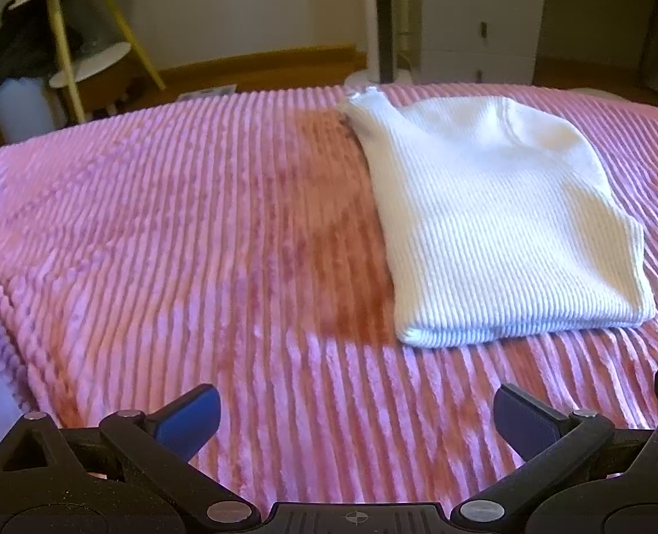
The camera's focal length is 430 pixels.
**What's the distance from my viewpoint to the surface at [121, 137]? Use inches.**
It's roughly 19.5in from the lens.

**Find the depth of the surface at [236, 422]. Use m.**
Close to 0.233m.

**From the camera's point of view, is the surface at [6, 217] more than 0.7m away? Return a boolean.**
False

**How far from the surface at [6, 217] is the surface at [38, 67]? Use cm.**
They're about 145.8cm apart.

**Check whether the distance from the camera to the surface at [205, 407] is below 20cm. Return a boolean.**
True

